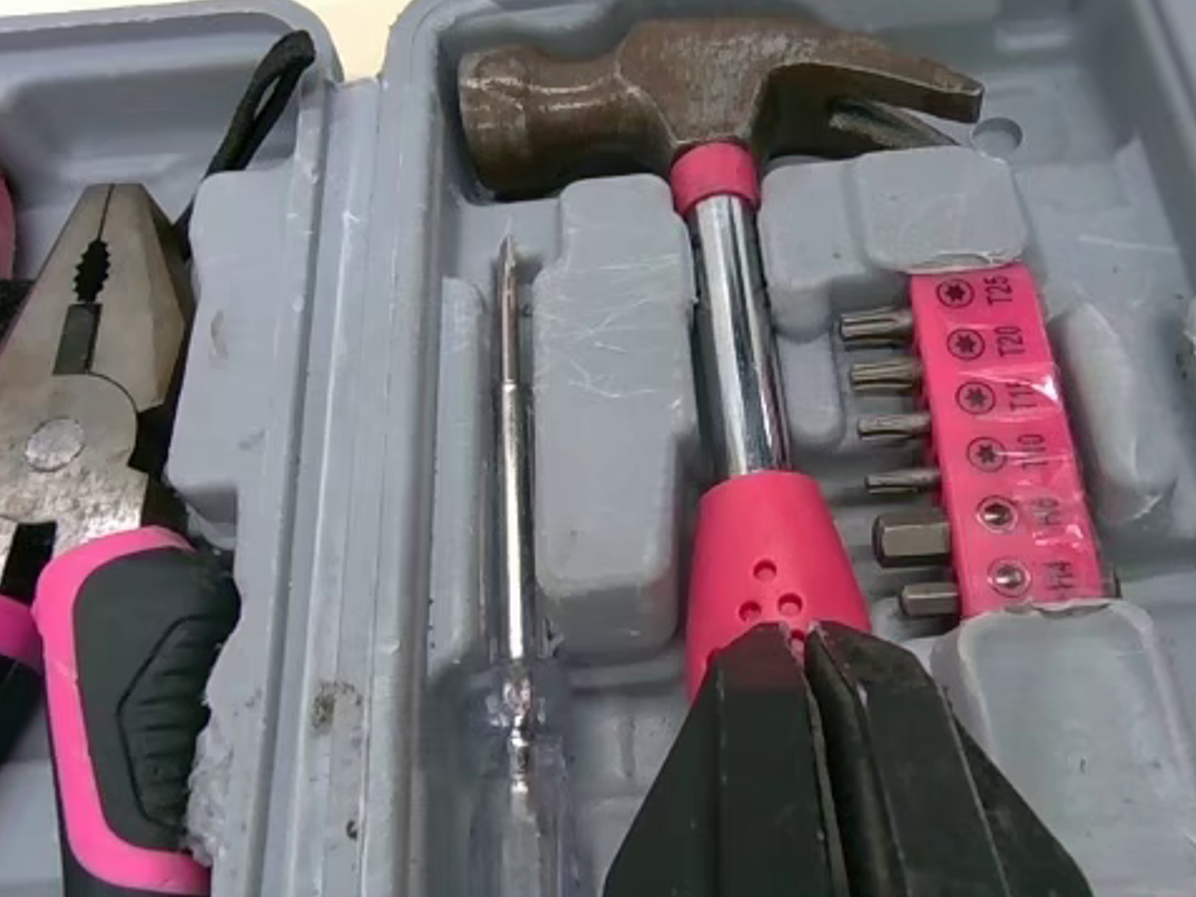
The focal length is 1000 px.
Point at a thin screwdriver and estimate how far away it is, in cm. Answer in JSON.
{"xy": [528, 895], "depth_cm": 10.1}
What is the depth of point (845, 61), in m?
0.140
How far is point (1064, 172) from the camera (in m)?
0.142
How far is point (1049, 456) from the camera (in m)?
0.115
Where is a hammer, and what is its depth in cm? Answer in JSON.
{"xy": [692, 101], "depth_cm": 13.8}
